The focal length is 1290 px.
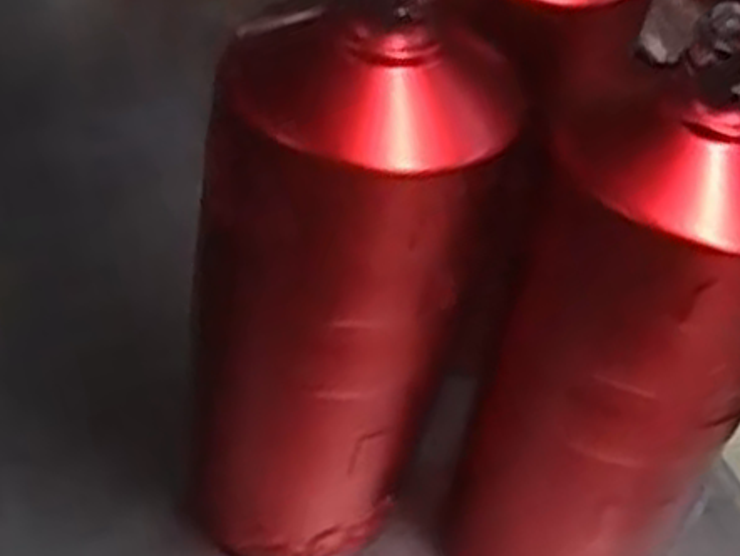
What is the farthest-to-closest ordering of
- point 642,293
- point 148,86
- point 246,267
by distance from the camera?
point 148,86 > point 246,267 > point 642,293

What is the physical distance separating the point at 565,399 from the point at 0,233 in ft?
0.955

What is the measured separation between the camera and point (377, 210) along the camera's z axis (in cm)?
33.3

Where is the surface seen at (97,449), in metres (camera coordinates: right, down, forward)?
(-0.097, 0.061, 0.471)

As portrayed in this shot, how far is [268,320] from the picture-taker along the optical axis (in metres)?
0.386

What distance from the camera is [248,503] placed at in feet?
1.415

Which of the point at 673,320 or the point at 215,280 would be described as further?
the point at 215,280

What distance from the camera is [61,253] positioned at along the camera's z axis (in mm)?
549

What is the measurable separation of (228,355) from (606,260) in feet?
0.443

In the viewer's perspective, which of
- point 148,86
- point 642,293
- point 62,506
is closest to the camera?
point 642,293

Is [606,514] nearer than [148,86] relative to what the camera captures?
Yes

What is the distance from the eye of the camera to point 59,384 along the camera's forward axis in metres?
0.494

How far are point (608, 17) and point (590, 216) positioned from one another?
10.8 centimetres

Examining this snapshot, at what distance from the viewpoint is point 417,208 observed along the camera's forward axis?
33.1cm

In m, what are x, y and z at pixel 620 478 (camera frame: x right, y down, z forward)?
(0.074, 0.059, 0.387)

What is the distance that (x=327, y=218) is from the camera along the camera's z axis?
1.126 ft

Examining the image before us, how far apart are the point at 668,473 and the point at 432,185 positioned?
126 mm

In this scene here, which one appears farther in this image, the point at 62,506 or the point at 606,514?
the point at 62,506

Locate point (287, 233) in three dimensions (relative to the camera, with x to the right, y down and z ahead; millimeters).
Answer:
(-23, -12, 360)

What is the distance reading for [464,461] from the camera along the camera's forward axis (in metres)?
0.415

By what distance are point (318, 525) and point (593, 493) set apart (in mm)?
91

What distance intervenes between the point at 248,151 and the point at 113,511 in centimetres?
15.8

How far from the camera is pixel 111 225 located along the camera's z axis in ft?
1.857
